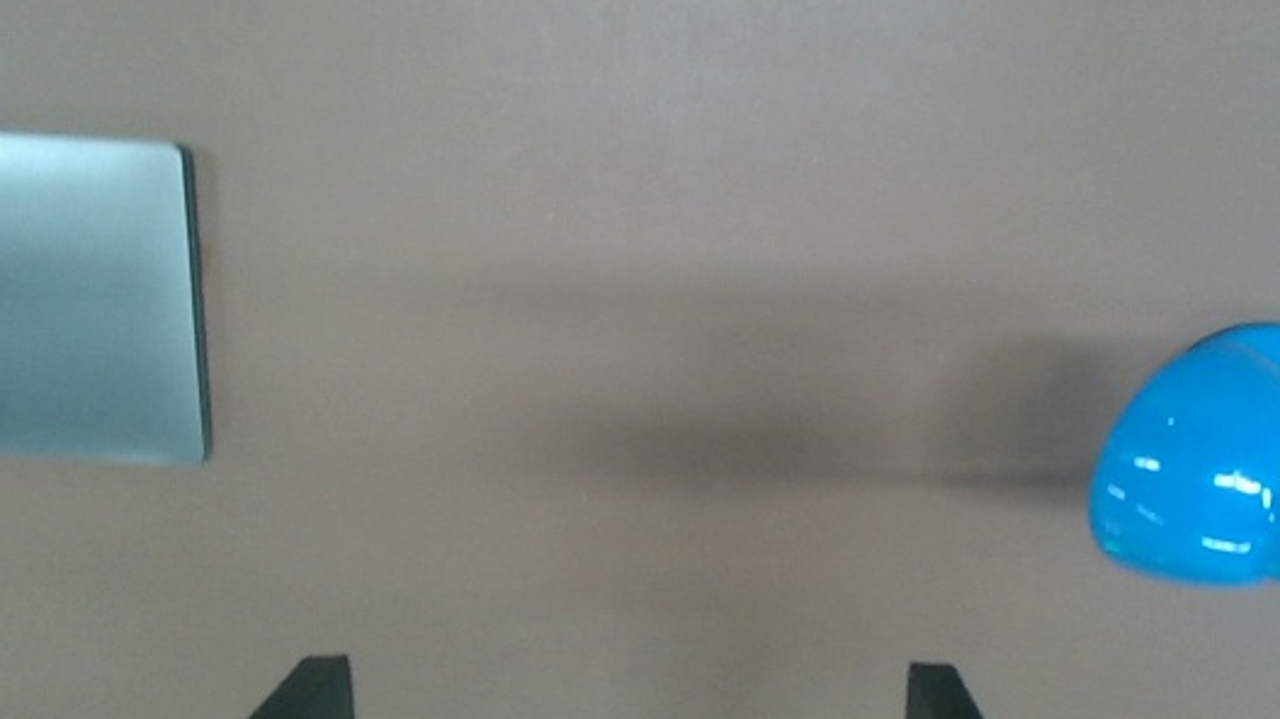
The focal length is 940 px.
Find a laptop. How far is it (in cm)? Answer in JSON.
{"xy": [61, 336], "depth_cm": 60.5}
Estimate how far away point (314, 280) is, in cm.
60.3
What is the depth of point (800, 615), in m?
0.658
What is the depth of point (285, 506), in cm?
64.0
